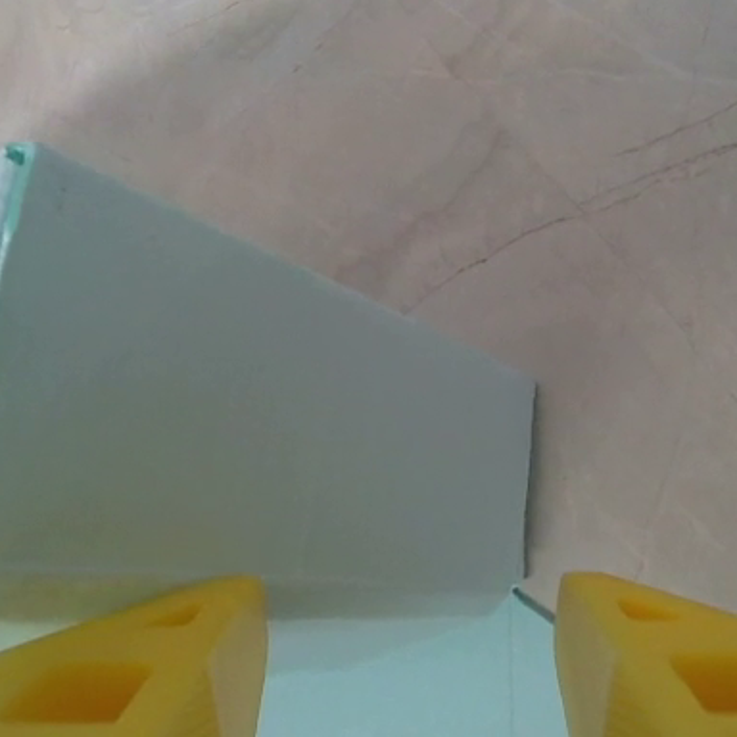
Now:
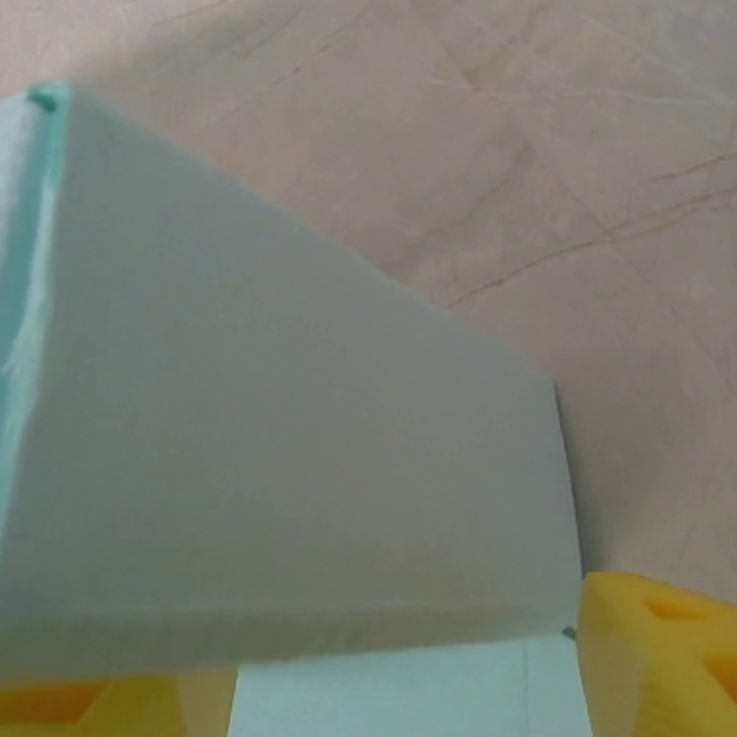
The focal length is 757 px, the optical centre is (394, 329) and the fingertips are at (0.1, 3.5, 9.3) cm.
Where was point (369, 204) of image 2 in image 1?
[364, 193]
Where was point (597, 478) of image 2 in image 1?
[574, 444]
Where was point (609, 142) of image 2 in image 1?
[577, 121]
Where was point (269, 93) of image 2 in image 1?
[272, 93]
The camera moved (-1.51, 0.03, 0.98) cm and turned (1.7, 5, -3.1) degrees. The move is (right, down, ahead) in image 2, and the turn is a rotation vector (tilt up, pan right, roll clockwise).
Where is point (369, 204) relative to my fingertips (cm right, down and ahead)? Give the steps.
In image 1: (364, 193)
Lens distortion: small
With the camera's turn undone = (364, 193) rotated by (-1.7, -5, 3.1) degrees = (305, 212)
Disparity in x = 305 - 369 = -64 px
Pixels from centre = 305 - 394 = -89 px
Depth = (focal length · move right - pixels from centre · move ahead) / disparity = (757 · (-1.51) - (-89) · 0.98) / (-64) = (-1143.07 - (-87.22)) / (-64) = -1055.85 / (-64) = 16.5 cm
Right of the camera = (x - centre x) · depth / focal length = (369 - 394) · 16.5 / 757 = -0.5 cm
Down from the camera = (y - centre y) · depth / focal length = (204 - 329) · 16.5 / 757 = -2.7 cm
From the fingertips = (right, down, depth) - fingertips = (-0.5, -2.7, 16.5) - (0.1, 3.5, 9.3) = (-0.6, -6.2, 7.2) cm
If I closed now, would that point be between the fingertips? no
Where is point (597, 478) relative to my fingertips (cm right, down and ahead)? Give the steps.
In image 1: (574, 444)
Lens distortion: small
With the camera's turn undone = (574, 444) rotated by (-1.7, -5, 3.1) degrees = (499, 473)
Disparity in x = 499 - 597 = -98 px
Pixels from centre = 499 - 394 = 105 px
Depth = (focal length · move right - pixels from centre · move ahead) / disparity = (757 · (-1.51) - 105 · 0.98) / (-98) = (-1143.07 - 102.9) / (-98) = -1245.97 / (-98) = 12.7 cm
Right of the camera = (x - centre x) · depth / focal length = (597 - 394) · 12.7 / 757 = 3.4 cm
Down from the camera = (y - centre y) · depth / focal length = (478 - 329) · 12.7 / 757 = 2.5 cm
From the fingertips = (right, down, depth) - fingertips = (3.4, 2.5, 12.7) - (0.1, 3.5, 9.3) = (3.3, -1.0, 3.4) cm
If I closed now, would that point be between the fingertips? no
